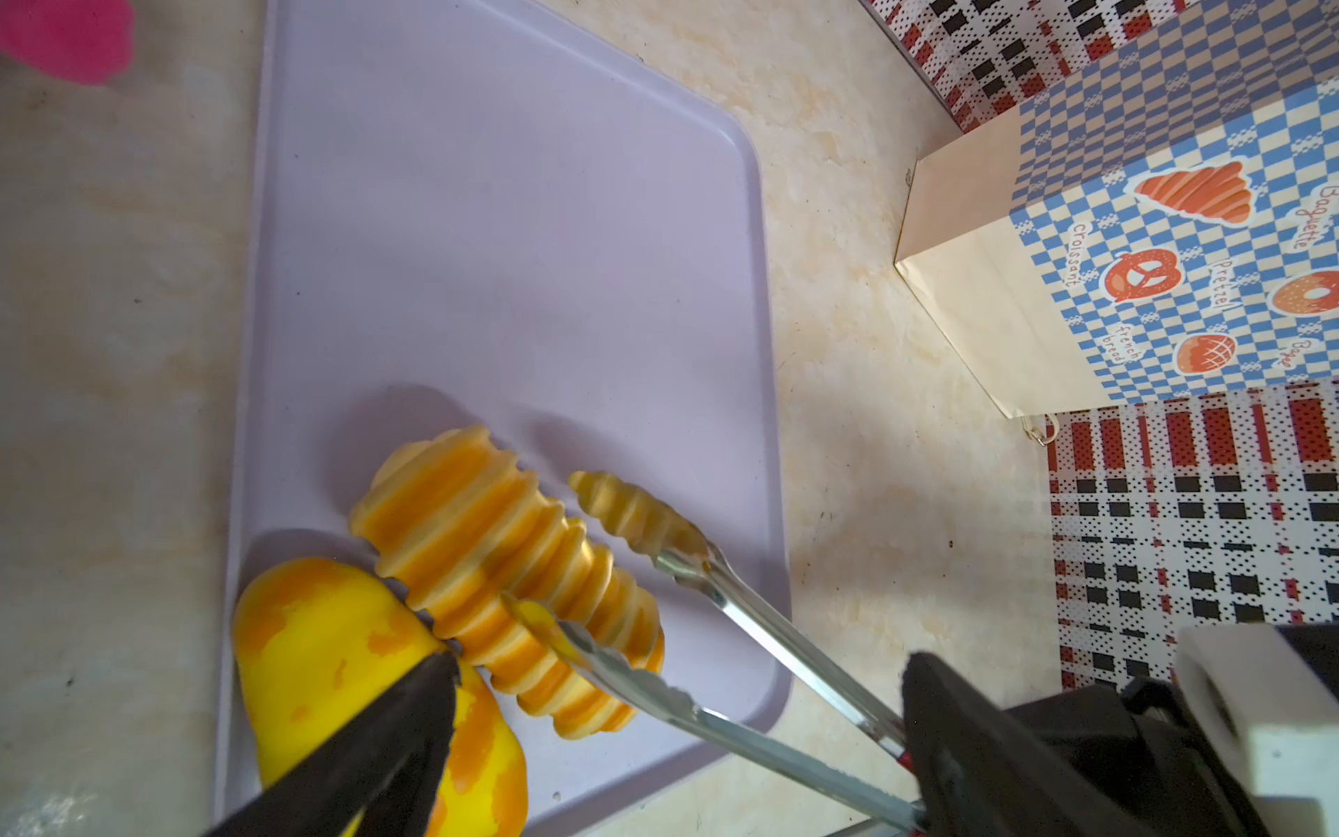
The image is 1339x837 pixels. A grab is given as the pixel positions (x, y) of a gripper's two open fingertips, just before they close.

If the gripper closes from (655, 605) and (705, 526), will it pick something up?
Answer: Yes

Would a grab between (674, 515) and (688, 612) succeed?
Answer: No

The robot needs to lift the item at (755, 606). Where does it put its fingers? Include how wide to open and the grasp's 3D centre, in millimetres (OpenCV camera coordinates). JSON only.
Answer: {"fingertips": [[706, 658], [750, 580]], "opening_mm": 37, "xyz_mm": [22, 82, 202]}

